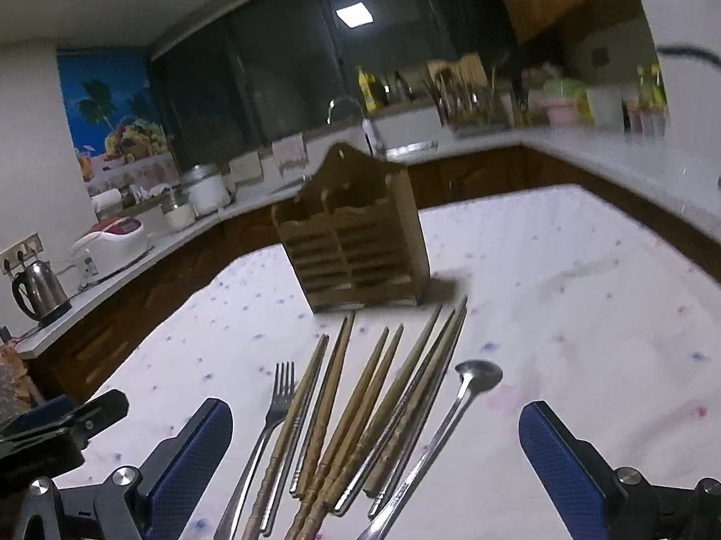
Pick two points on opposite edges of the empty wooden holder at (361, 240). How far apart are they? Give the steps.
Physical size ~ 19.1 cm
Edges: (330, 147), (364, 307)
Size in pixels = sqrt((364 - 330)**2 + (307 - 147)**2) = 164 px
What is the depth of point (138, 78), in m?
1.69
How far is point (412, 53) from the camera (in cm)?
165.0
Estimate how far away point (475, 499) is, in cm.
16.5
